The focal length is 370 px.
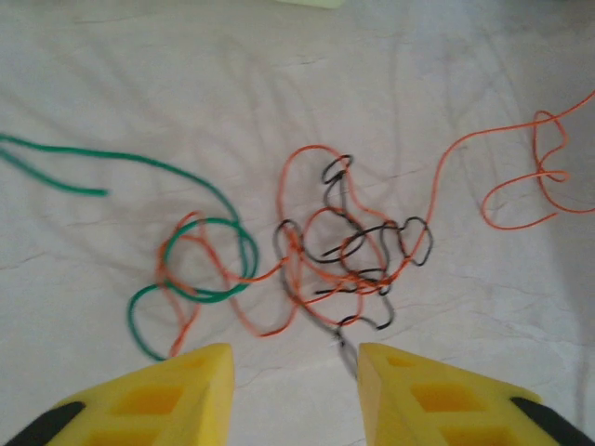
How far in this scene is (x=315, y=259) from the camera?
0.22 m

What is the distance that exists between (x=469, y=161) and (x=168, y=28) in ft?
0.69

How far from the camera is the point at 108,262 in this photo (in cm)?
18.1

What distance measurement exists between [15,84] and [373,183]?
0.635ft

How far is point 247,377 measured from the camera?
0.677 feet

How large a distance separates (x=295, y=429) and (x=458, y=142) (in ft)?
0.71

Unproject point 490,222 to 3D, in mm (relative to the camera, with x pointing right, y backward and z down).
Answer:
(144, -263, -1)

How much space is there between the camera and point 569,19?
0.28 meters

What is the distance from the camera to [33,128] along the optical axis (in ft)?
0.56

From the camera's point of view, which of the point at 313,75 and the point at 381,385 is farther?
the point at 313,75

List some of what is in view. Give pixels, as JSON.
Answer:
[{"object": "orange cable", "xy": [321, 211]}, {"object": "green cable", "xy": [210, 297]}, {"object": "black cable", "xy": [372, 243]}]

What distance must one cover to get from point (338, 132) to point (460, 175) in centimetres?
9.7

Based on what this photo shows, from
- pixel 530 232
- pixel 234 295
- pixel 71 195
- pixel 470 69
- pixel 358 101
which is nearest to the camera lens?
pixel 71 195

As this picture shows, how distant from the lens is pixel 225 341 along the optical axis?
0.20m

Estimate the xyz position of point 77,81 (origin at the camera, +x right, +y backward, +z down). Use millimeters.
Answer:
(-104, -175, -69)

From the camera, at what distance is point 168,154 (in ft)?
0.62

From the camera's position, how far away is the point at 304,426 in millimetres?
218

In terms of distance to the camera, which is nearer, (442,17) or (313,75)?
(313,75)
